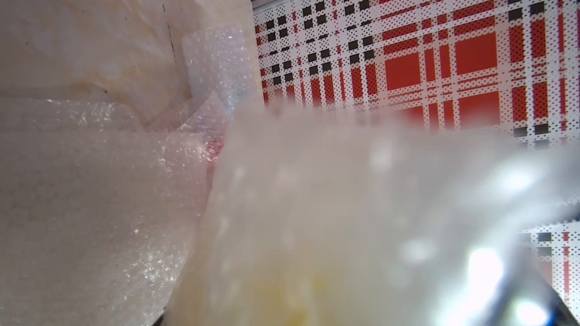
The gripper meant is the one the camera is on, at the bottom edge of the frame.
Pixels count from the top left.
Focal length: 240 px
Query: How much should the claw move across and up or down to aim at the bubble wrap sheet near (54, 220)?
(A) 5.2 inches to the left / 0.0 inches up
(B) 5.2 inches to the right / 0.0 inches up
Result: A
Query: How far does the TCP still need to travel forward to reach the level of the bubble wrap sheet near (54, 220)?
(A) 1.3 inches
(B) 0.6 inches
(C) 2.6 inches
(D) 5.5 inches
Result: C
